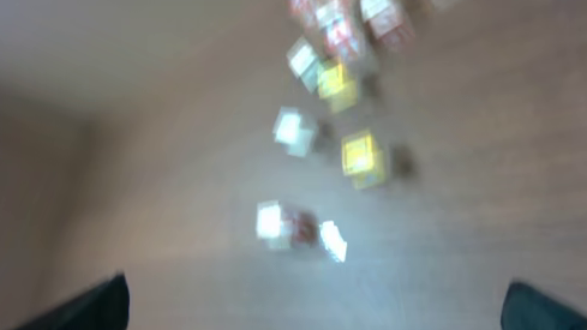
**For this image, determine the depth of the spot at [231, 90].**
22.6 inches

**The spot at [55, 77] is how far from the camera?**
33.6 inches

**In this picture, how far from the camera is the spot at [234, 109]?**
21.7 inches

